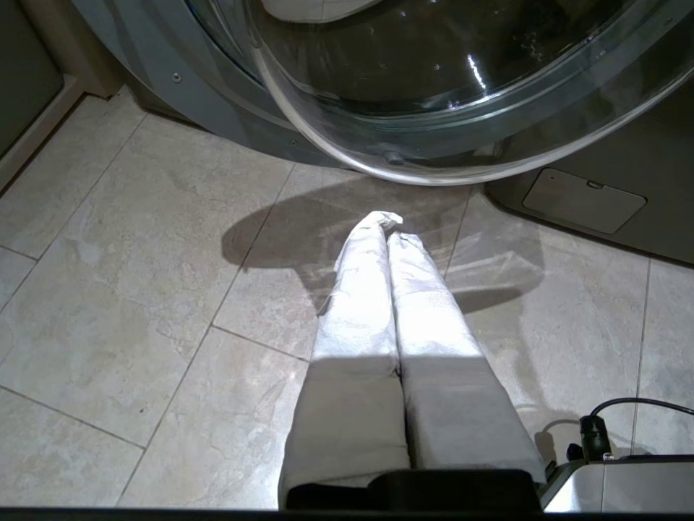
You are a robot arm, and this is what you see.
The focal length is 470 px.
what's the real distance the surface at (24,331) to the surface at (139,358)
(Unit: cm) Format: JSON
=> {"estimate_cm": 21.1}
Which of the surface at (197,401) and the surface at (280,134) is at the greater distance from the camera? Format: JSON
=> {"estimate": "surface at (197,401)"}
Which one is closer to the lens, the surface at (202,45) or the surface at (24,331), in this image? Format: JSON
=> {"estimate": "surface at (202,45)"}
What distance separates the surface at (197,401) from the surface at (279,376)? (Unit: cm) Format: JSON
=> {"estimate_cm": 13.2}
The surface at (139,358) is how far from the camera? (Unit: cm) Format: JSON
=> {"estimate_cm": 76.1}
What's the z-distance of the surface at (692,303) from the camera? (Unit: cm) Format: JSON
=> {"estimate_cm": 81.7}
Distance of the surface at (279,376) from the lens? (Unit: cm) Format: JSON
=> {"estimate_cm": 75.1}
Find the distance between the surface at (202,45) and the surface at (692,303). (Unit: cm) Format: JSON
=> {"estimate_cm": 87.5}
